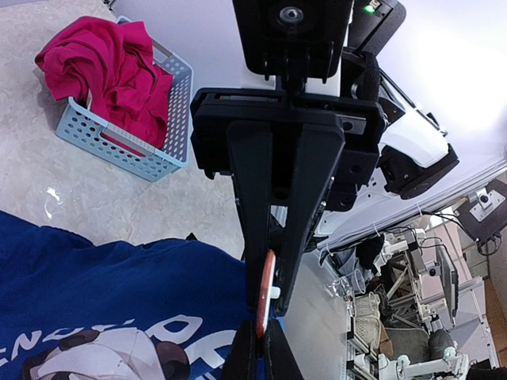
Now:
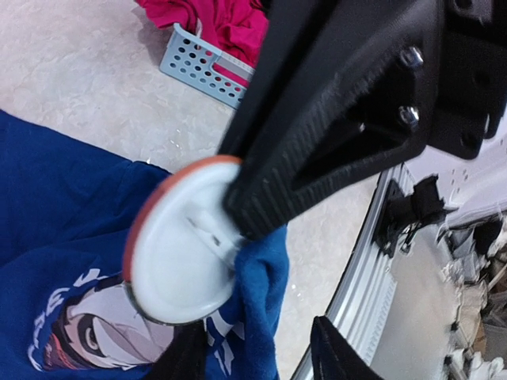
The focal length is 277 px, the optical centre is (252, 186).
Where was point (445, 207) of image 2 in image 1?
[315, 236]
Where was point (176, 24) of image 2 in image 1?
[70, 98]
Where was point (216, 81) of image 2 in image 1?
[103, 145]
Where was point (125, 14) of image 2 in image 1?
[27, 75]
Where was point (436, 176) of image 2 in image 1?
hidden
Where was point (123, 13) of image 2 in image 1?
[25, 73]
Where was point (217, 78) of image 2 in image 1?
[104, 143]
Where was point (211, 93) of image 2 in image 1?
[100, 155]
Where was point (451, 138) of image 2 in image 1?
moved
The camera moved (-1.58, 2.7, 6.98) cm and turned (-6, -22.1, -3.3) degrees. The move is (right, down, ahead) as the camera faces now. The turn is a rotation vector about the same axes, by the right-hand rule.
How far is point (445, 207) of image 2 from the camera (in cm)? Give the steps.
Same point in image 1: (315, 236)
Lens distortion: too large to triangulate
Depth by eye ≈ 40.8 cm
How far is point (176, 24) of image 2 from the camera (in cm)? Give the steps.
Same point in image 1: (70, 98)
Lens distortion: too large to triangulate
Depth by eye ≈ 26.2 cm
